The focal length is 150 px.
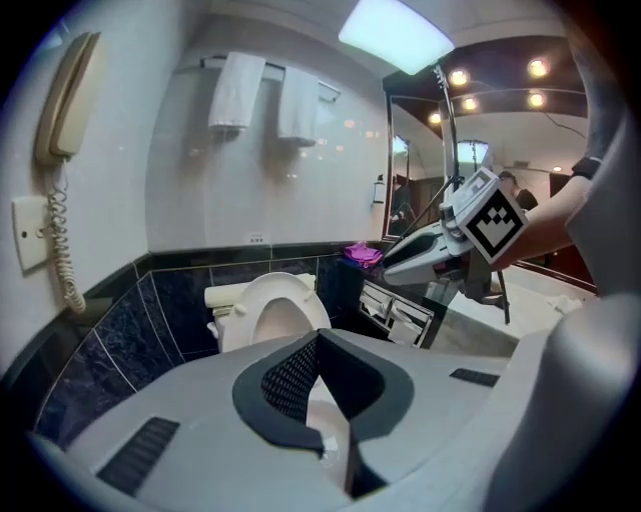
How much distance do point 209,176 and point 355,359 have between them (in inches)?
23.94

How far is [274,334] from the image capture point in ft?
1.45

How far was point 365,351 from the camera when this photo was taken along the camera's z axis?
6.8 cm

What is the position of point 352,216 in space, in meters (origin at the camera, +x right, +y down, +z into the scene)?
(0.181, -0.199, 0.770)

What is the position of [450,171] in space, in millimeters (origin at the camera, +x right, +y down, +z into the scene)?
(851, -534, 715)

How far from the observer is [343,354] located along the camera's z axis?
0.239 ft

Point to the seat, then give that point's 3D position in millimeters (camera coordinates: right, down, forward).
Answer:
(286, 284), at (-91, 90, 442)

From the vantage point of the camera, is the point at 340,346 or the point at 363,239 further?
the point at 363,239

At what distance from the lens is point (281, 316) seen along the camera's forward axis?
1.486 ft

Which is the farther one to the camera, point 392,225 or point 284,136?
point 392,225

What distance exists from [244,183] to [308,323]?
0.53 meters

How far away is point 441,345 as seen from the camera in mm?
366

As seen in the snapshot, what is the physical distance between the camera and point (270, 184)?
0.53 metres

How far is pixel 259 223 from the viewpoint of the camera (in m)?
0.55

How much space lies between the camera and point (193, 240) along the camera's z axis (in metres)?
0.44

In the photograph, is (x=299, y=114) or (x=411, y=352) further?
(x=299, y=114)

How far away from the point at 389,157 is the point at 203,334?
137.6 centimetres

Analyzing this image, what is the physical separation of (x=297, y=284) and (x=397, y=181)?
3.012 feet
